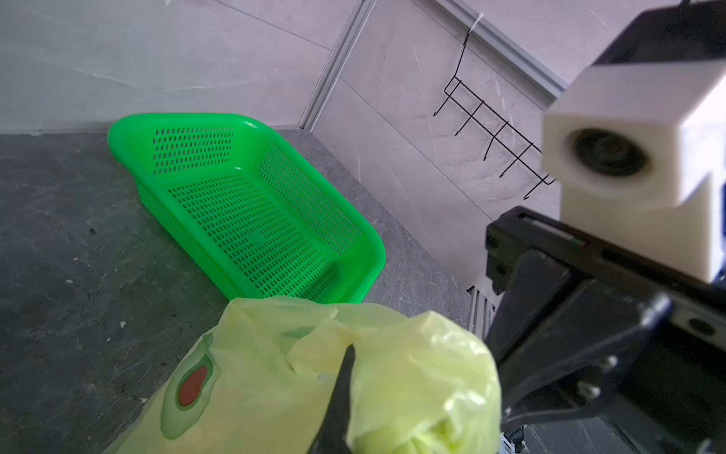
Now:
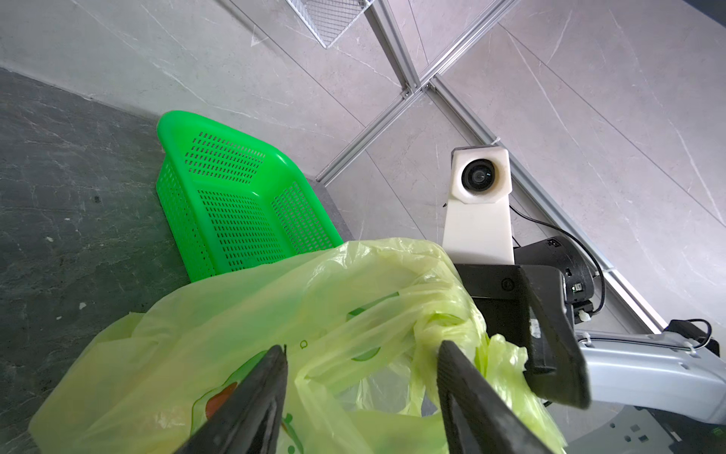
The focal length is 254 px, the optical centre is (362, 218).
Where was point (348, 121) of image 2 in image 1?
[309, 51]
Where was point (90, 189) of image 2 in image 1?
[83, 224]
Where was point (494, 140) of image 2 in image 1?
[476, 17]
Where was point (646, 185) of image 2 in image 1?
hidden
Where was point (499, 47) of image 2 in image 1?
out of view
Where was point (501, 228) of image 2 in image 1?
moved
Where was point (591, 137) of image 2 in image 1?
out of view
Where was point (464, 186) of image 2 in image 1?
moved
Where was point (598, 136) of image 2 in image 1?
out of view
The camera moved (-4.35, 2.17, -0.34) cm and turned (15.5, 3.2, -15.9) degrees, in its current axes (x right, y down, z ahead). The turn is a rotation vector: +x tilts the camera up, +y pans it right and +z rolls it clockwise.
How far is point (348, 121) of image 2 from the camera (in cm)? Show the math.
Same point in image 1: (309, 51)
Lens distortion: small, but non-square pixels can throw off triangulation
Depth by eye ≈ 76.3 cm
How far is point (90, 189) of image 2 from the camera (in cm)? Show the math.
Same point in image 1: (83, 224)
Lens distortion: small
Without the rotation = (83, 224) rotated by (-15.5, -3.2, 15.9) degrees = (49, 211)
Shift in x = 49 − 90 = -41 px
Pixels from centre = 49 − 362 = -313 px
Depth = (focal length × move right − pixels from centre × move ahead) / shift = (254 × (-4.35) − (-313) × (-0.34)) / (-41) = (-1104.9 − 106.42) / (-41) = -1211.32 / (-41) = 29.5 cm
